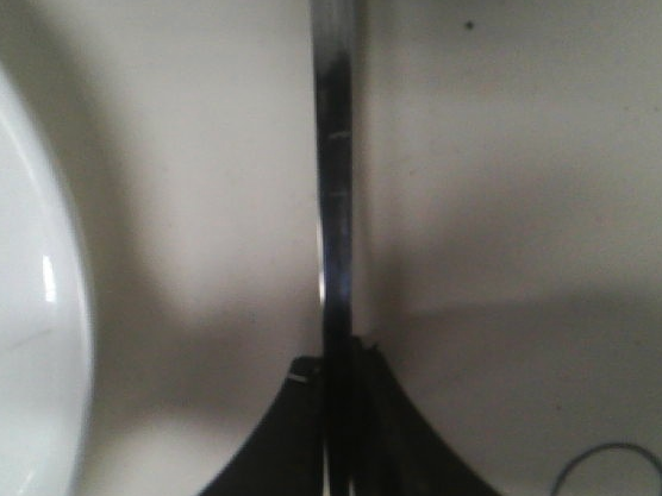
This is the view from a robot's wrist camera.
I'd like the distance from the camera to the surface at <326, 233>.
Answer: approx. 11.9 cm
distance from camera to the surface at <164, 124>?
Answer: approx. 11.7 cm
If I'm looking through this camera, how far away is the surface at <348, 175>?
Answer: approx. 11.7 cm
So is the surface at <210, 196> further from the camera than 20 cm, would you say? (Y/N)
Answer: N
Estimate the distance between the camera and the surface at <108, 237>.
Answer: approx. 12.1 cm
